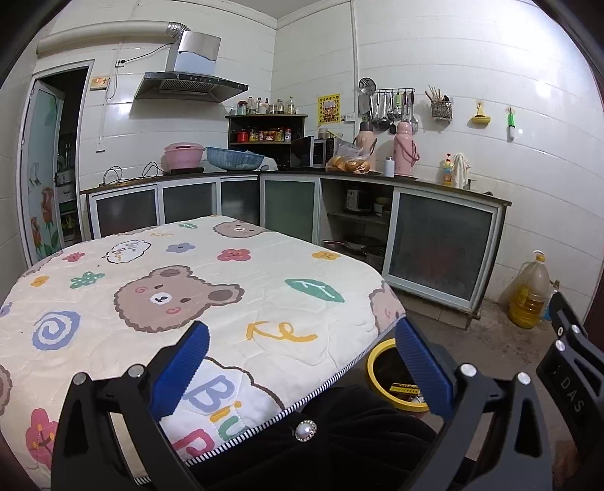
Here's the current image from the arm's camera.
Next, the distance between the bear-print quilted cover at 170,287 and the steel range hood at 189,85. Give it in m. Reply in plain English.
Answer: Just about 1.93 m.
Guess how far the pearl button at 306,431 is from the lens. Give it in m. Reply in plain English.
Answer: Roughly 0.17 m.
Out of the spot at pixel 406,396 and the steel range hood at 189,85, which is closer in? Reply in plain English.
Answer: The spot at pixel 406,396 is in front.
